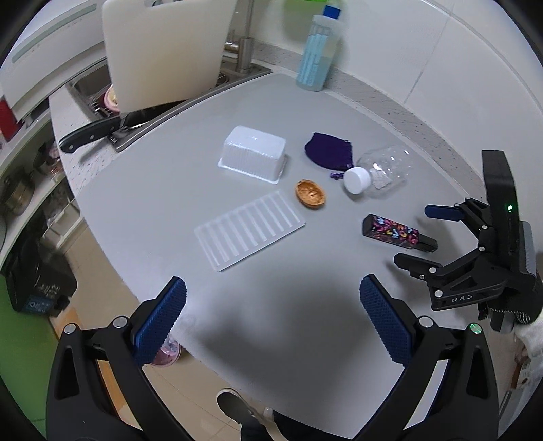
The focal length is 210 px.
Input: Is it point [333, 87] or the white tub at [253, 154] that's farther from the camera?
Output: point [333, 87]
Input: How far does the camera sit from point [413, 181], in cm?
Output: 30.4 centimeters
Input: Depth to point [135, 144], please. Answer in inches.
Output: 9.8 inches
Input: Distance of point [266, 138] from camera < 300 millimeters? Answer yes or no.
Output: yes
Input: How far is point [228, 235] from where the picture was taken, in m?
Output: 0.207 meters
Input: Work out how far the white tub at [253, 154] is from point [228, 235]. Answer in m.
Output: 0.093 meters
